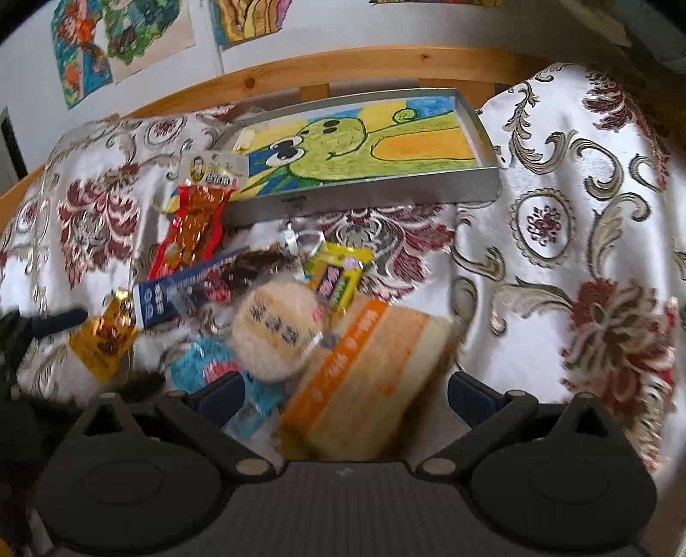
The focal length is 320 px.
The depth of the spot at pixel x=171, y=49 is 17.1 in.
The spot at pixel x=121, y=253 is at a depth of 12.6 in.
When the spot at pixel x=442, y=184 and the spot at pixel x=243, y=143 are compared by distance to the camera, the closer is the spot at pixel x=442, y=184.
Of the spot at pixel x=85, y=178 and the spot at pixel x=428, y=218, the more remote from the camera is the spot at pixel x=85, y=178.
